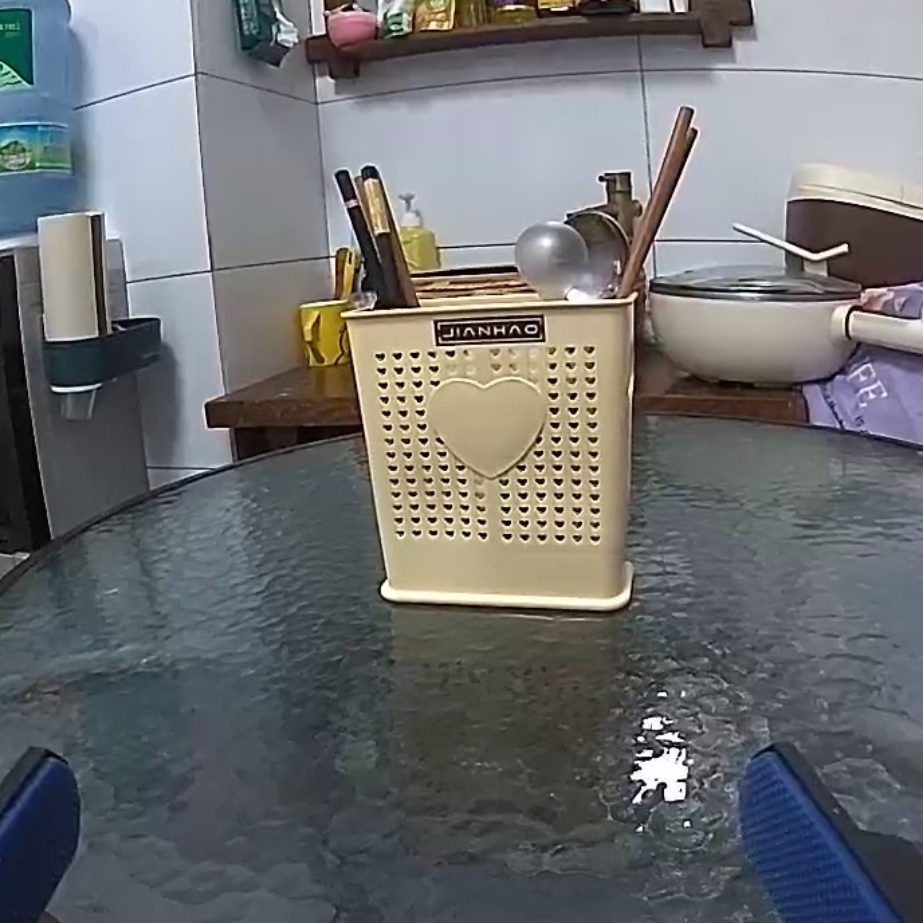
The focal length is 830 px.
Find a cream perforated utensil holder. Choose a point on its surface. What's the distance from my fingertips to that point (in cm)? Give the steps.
Where the fingertips would meet: pixel (413, 744), depth: about 12.9 cm
Cream perforated utensil holder: pixel (491, 405), depth: about 39.9 cm
Ahead = object depth - fingertip depth = 39.9 - 12.9 = 27.0 cm
Right of the fingertips: about 4.0 cm
Down from the fingertips: about -9.0 cm
Distance = sqrt(ahead^2 + right^2 + down^2) = sqrt(27.0^2 + 4.0^2 + (-9.0)^2) = 28.7 cm
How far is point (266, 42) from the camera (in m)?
1.139
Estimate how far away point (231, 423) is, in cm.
114.3
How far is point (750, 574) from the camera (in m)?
0.448
